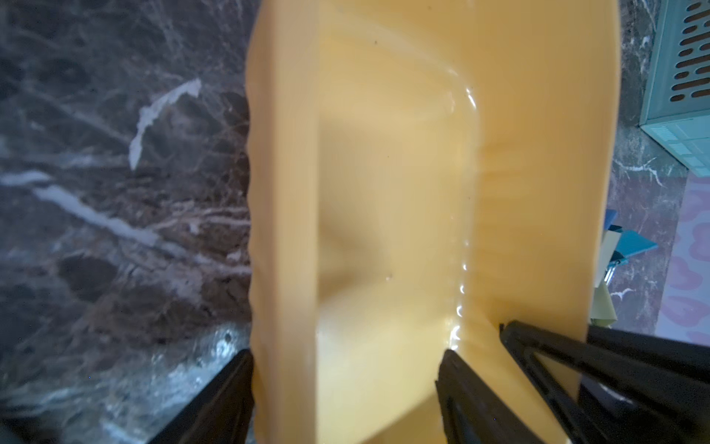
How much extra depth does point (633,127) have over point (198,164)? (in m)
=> 0.197
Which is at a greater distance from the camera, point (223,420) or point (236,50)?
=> point (236,50)
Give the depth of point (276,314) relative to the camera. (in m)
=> 0.066
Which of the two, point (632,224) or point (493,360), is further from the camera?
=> point (632,224)
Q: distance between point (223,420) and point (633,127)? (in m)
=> 0.477
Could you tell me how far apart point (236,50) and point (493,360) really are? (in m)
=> 0.218
